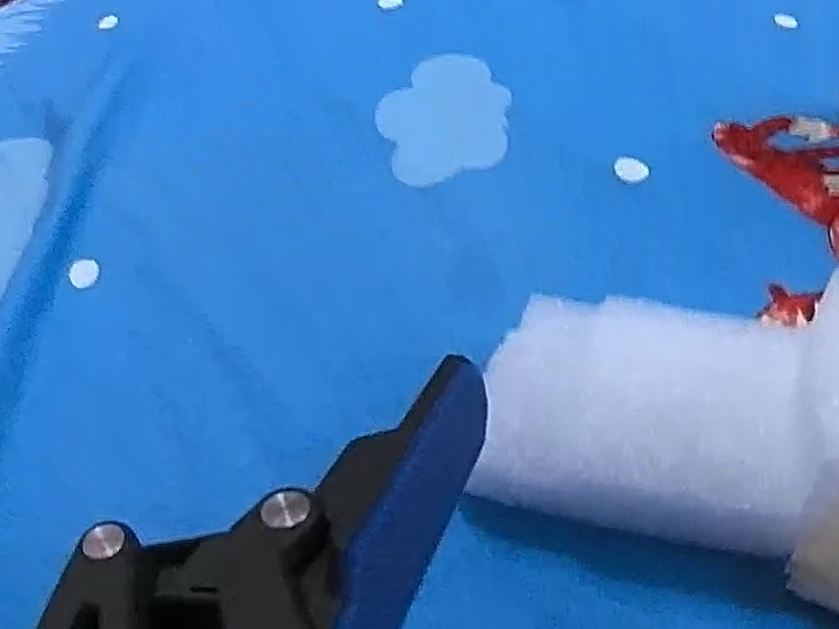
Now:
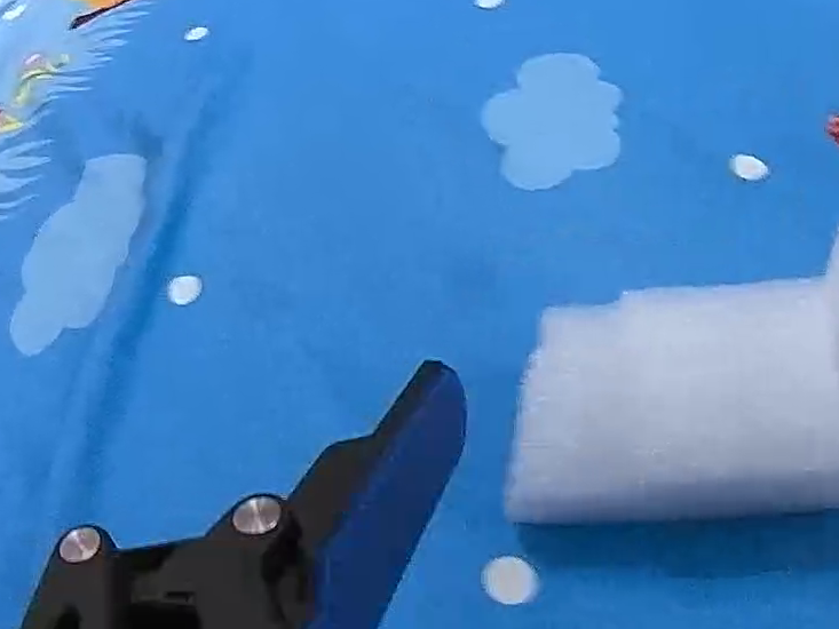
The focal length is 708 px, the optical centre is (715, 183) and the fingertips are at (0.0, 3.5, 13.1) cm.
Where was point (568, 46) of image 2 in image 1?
[463, 49]
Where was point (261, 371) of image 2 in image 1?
[157, 357]
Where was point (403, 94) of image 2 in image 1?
[301, 90]
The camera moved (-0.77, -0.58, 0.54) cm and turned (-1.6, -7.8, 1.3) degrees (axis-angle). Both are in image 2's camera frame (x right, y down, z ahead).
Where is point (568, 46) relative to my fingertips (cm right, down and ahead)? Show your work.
Match in image 1: (463, 49)
Lens distortion: small
Corrected for the turn = (463, 49) rotated by (1.6, 7.8, -1.3) degrees = (563, 38)
Parallax in y = 38 − 46 = -8 px, too small to triangulate
Depth by eye ≈ 30.3 cm
Right of the camera ≈ -6.5 cm
Down from the camera ≈ -6.1 cm
From the fingertips = (right, down, depth) − fingertips = (-6.5, -6.1, 30.3) − (0.0, 3.5, 13.1) = (-6.5, -9.6, 17.2) cm
Would the fingertips close on that exact spot? no
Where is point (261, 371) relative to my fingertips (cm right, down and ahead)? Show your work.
Match in image 1: (157, 357)
Lens distortion: too large to triangulate
Depth by eye ≈ 17.2 cm
Right of the camera ≈ -13.4 cm
Down from the camera ≈ 5.5 cm
From the fingertips = (right, down, depth) − fingertips = (-13.4, 5.5, 17.2) − (0.0, 3.5, 13.1) = (-13.4, 2.0, 4.1) cm
Would the fingertips close on that exact spot? no
